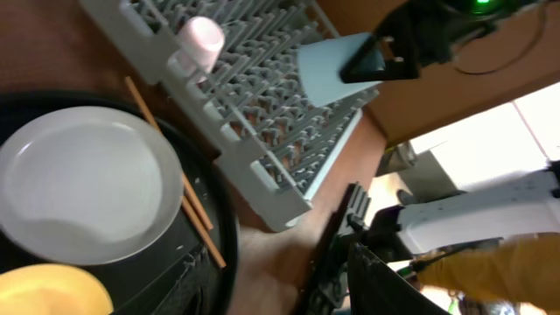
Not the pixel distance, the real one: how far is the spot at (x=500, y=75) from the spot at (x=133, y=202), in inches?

About 33.5 inches

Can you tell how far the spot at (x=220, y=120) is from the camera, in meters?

About 0.422 meters

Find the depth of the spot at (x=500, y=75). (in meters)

About 0.701 meters

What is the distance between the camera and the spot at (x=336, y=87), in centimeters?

About 31.8 centimeters

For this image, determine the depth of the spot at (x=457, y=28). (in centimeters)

About 26.0 centimeters

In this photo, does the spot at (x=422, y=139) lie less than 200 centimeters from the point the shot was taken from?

No

